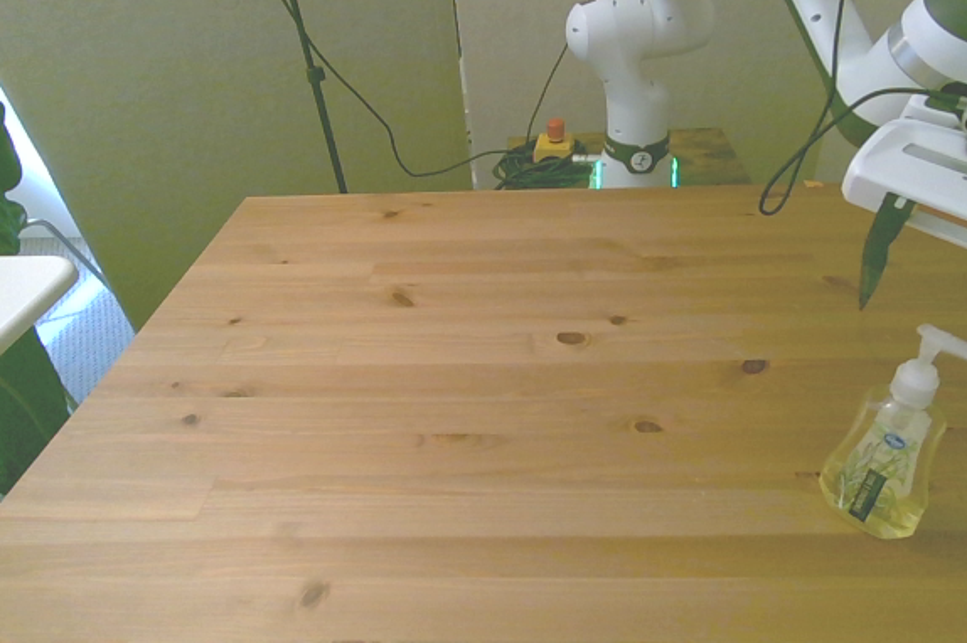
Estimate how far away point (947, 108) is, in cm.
52.3
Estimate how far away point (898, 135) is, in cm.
52.7
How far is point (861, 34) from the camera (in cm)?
67.1
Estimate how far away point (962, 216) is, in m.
0.478
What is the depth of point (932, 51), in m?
0.539
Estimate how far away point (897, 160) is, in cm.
51.5
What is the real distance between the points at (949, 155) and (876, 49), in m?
0.137
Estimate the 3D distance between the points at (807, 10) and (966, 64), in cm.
18.8
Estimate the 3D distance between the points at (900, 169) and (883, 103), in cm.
11.6
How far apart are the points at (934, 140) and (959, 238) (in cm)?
8.0
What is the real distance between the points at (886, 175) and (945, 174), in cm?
4.2
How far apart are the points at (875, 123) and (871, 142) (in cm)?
10.6
